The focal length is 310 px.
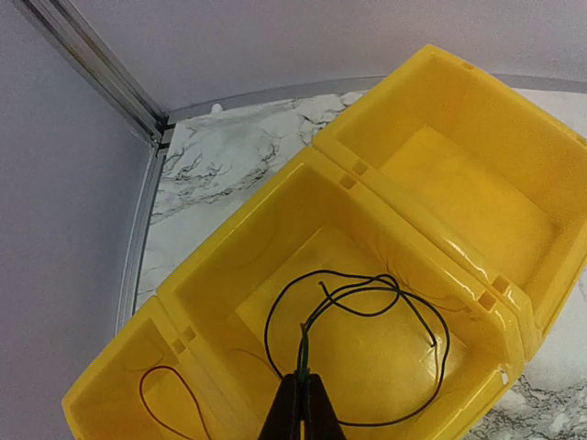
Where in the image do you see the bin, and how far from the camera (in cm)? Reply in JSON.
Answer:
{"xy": [402, 223], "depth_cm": 13.9}

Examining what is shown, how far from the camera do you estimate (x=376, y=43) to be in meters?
0.253

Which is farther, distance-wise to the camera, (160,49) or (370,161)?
(160,49)

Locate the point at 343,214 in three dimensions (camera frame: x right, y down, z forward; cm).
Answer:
(2.7, -0.7, 18.5)

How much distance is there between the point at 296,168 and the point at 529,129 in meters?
0.150

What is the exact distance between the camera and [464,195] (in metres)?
0.212

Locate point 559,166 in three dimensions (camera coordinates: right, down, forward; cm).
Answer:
(16.7, -3.8, 14.7)

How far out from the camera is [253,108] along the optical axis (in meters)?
0.300

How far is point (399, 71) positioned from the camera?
17.5cm

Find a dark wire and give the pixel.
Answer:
(304, 344)

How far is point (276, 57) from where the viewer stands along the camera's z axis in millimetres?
280

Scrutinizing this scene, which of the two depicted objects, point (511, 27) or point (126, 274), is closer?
point (511, 27)

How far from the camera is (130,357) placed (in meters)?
0.164

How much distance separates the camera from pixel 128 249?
0.329m

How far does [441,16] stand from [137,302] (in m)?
0.378

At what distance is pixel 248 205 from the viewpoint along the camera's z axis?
16.4cm

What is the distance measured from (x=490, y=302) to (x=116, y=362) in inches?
8.15

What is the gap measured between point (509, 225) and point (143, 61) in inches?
15.10
